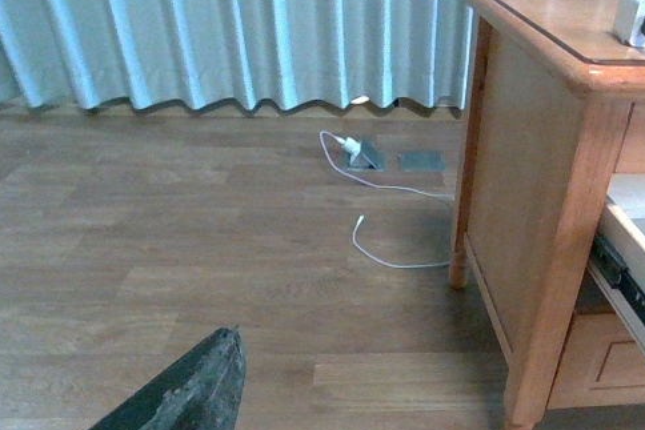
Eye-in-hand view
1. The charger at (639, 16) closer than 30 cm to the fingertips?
No
